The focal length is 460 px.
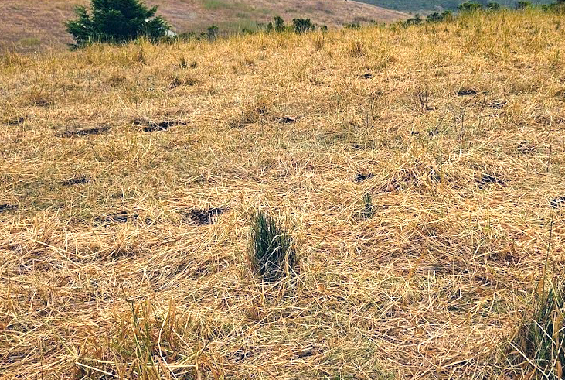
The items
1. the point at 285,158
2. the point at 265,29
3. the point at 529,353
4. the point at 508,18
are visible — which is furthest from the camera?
the point at 265,29

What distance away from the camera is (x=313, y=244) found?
2.17 metres

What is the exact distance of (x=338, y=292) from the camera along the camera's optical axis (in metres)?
1.83

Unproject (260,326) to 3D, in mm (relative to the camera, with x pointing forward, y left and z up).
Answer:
(1701, 79, -503)

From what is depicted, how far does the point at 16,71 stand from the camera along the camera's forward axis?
719 cm

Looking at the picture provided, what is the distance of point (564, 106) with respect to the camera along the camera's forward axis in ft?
11.9

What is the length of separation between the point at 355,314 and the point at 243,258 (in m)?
0.64

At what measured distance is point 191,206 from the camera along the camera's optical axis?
271 cm

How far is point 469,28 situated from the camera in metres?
7.73

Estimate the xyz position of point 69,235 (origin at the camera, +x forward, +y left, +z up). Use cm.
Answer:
(245, 108, -23)

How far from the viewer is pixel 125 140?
3791 mm

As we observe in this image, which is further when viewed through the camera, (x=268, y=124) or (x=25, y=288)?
(x=268, y=124)

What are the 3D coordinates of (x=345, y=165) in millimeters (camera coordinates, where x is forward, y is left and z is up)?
(3049, -433, 167)

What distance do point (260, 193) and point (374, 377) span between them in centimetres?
149

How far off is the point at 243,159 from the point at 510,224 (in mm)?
1857

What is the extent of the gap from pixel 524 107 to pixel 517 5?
358 inches

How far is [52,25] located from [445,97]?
41804mm

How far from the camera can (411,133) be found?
3436mm

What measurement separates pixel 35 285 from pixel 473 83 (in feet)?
13.8

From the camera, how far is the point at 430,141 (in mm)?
3218

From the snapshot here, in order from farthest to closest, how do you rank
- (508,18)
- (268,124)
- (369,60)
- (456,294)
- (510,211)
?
(508,18) > (369,60) > (268,124) > (510,211) > (456,294)

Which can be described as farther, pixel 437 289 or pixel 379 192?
pixel 379 192

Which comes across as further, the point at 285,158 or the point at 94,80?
the point at 94,80
